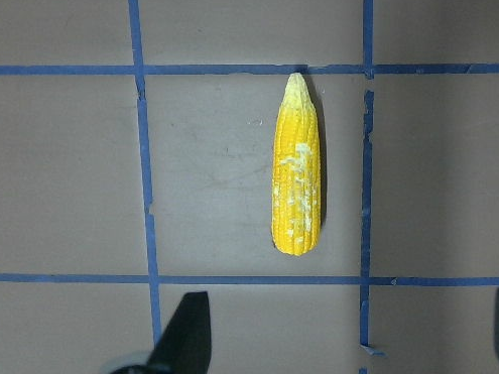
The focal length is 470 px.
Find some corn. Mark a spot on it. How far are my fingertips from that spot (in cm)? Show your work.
Where the fingertips would meet: pixel (348, 301), depth ≈ 16.0 cm
Corn: pixel (296, 152), depth ≈ 45.7 cm
Ahead = object depth - fingertip depth = 45.7 - 16.0 = 29.7 cm
Right of the fingertips ≈ -2.9 cm
Down from the fingertips ≈ -3.7 cm
Total distance = √(ahead² + right² + down²) = √(29.7² + (-2.9)² + (-3.7)²) = 30.1 cm
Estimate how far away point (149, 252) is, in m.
0.53
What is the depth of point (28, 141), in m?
0.51
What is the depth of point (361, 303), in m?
0.54
